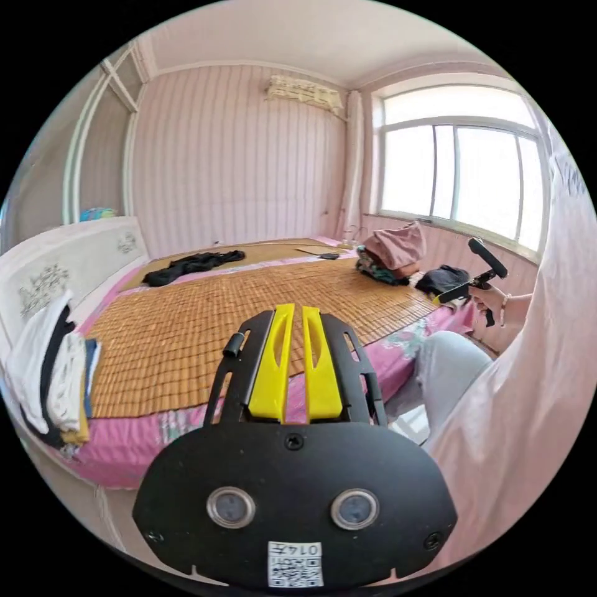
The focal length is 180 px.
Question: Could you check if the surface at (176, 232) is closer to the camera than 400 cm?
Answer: yes

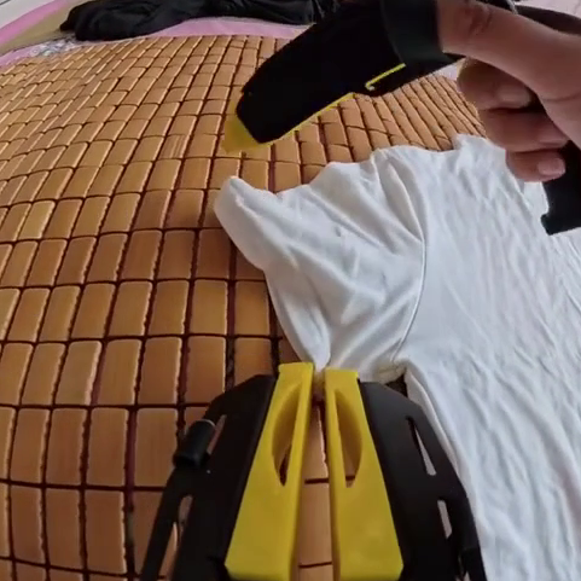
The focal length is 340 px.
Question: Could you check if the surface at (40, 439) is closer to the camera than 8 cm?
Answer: no

